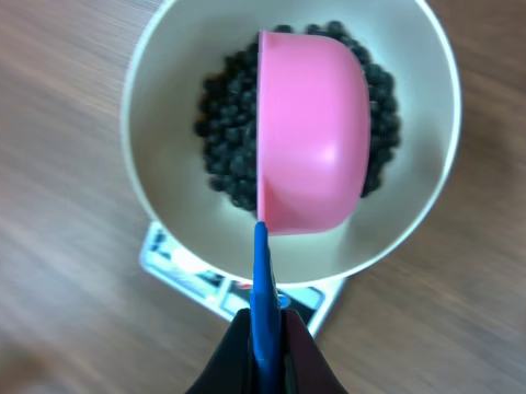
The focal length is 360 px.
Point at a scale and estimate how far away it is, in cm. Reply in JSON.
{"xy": [169, 262], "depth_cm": 29.0}
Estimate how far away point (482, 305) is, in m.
0.25
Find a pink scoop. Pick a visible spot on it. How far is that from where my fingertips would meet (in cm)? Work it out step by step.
Where the fingertips would meet: pixel (268, 326), depth ≈ 9.5 cm
Pink scoop: pixel (312, 88), depth ≈ 11.9 cm
Forward = object depth − fingertip depth = 11.9 − 9.5 = 2.4 cm
Right of the fingertips ≈ 1.5 cm
Down from the fingertips ≈ -7.1 cm
Distance = √(forward² + right² + down²) = √(2.4² + 1.5² + (-7.1)²) = 7.6 cm
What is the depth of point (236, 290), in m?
0.28
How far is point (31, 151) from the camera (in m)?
0.34
